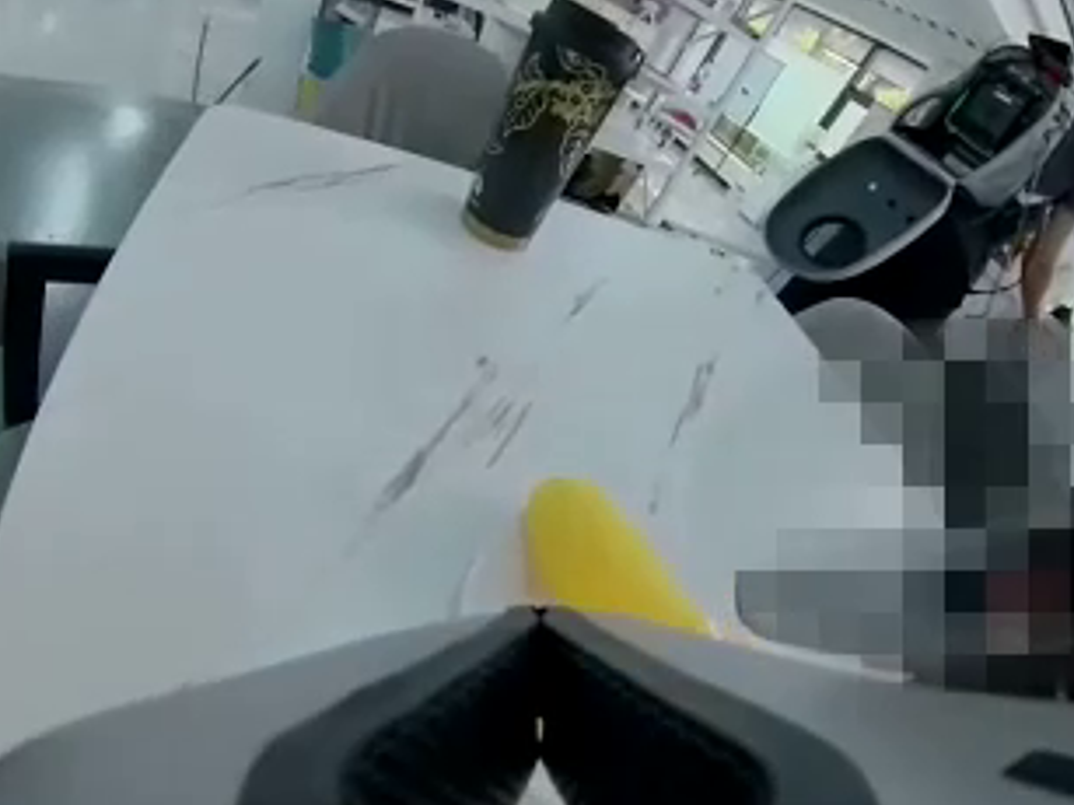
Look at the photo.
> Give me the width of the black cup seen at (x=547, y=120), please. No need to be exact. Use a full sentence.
The width across the black cup seen at (x=547, y=120) works out to 7 centimeters.
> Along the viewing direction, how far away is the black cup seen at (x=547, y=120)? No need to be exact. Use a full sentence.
Seen from the camera, the black cup seen at (x=547, y=120) lies at a depth of 36 centimeters.
